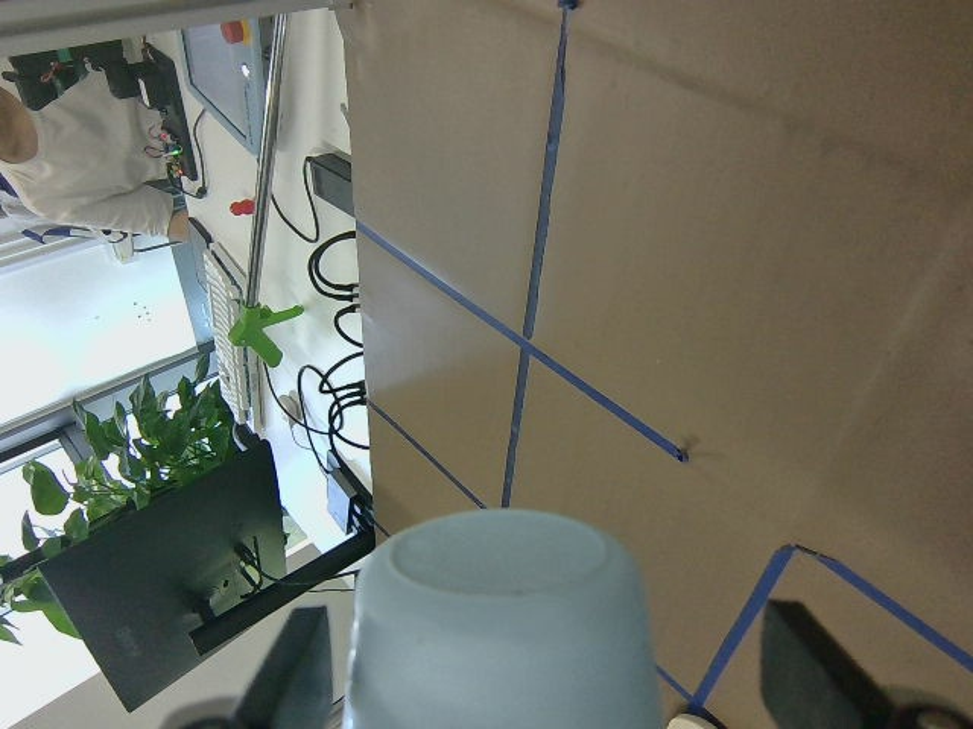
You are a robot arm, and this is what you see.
Q: Compute the depth of the white cup in camera coordinates. Answer in mm. A rough figure will do. Just the number.
A: 119
Q: Left/right offset of the white cup with respect to the end effector in mm? A rough figure will do. Just the number. Count left as positive.
A: +9
